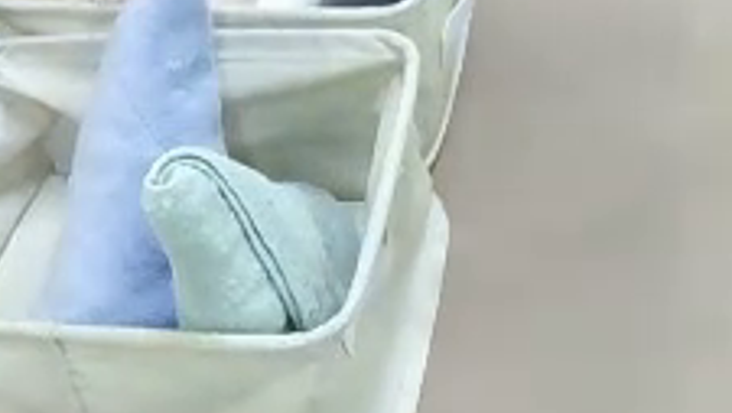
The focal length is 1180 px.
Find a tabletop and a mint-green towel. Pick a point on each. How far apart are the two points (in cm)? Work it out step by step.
Tabletop: pixel (632, 339), depth ≈ 62.7 cm
Mint-green towel: pixel (248, 239), depth ≈ 50.4 cm
Offset across the image ≈ 21.4 cm
Depth offset = 62.7 − 50.4 = 12.3 cm
Distance = √(offset across the image² + depth offset²) = √(21.4² + 12.3²) = 24.7 cm
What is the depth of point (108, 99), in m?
0.582
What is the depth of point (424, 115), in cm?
68.0
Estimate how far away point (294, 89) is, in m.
0.643
